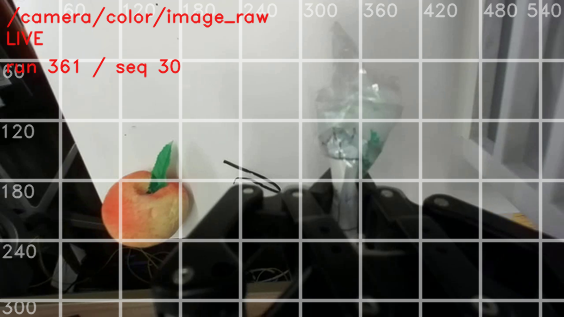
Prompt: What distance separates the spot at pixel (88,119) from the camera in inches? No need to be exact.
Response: 13 in

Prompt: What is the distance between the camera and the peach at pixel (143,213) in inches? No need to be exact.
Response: 12 in

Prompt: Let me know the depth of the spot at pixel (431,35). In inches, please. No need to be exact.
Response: 10 in

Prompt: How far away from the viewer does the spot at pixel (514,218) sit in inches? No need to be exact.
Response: 12 in

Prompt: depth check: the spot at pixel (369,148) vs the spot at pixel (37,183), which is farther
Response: the spot at pixel (37,183)

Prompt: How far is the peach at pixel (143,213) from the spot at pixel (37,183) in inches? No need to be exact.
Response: 49 in

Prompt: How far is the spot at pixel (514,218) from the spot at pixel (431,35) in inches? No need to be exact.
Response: 8 in

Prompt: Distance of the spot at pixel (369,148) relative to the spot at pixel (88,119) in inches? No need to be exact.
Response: 12 in

